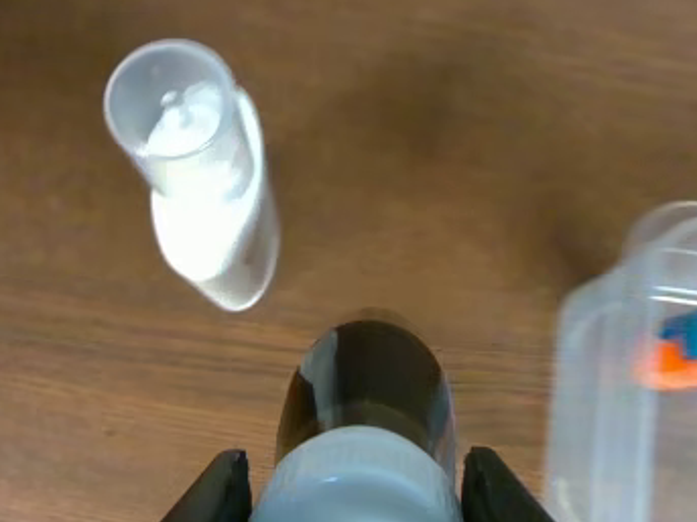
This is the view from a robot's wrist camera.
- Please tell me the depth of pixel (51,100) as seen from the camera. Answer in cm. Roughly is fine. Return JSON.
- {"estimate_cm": 30}
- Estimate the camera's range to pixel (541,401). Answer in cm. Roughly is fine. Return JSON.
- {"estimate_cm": 28}
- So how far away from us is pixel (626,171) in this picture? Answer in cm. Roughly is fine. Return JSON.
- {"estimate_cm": 30}
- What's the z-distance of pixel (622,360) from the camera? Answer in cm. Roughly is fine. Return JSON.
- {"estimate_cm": 19}
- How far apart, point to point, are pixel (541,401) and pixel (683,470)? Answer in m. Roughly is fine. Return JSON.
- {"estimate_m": 0.07}
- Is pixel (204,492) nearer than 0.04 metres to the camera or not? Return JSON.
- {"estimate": false}
